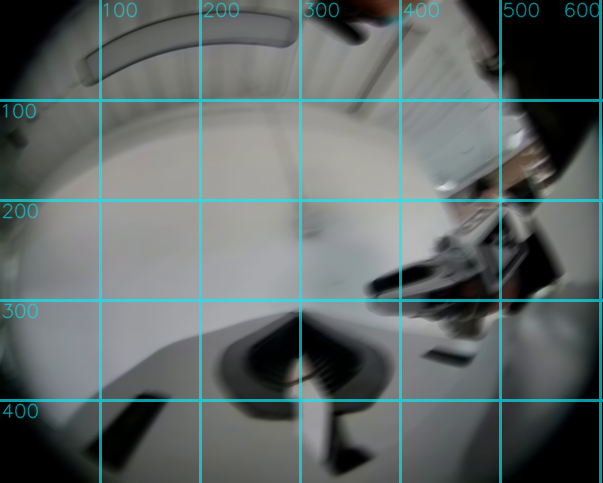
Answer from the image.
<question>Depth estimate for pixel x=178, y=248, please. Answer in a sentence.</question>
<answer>From the lens, pixel x=178, y=248 is about 43.7 centimetres away.</answer>
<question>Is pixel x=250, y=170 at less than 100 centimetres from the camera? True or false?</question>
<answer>True.</answer>
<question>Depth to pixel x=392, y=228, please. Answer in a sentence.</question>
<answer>The depth of pixel x=392, y=228 is 75.6 centimetres.</answer>
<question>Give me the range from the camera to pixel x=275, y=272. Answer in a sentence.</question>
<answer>As far as I can tell, pixel x=275, y=272 is 51.1 centimetres from the camera.</answer>
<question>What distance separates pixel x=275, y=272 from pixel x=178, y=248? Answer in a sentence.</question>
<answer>Pixel x=178, y=248 lies at a distance from pixel x=275, y=272 of about 37.9 centimetres.</answer>
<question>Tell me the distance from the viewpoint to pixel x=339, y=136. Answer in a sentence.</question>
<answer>From the viewpoint of this photo, pixel x=339, y=136 is 90.3 centimetres away.</answer>
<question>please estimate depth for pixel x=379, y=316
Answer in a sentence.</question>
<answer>The distance between the lens and pixel x=379, y=316 is 57.2 centimetres.</answer>
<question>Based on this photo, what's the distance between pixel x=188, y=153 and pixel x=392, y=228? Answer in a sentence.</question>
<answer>Measured point to point, pixel x=188, y=153 and pixel x=392, y=228 are 119.7 centimetres apart.</answer>
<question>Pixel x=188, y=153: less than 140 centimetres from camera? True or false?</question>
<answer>True.</answer>
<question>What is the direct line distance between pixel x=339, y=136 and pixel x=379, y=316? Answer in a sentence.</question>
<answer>The real-world distance between pixel x=339, y=136 and pixel x=379, y=316 is approximately 118.7 centimetres.</answer>
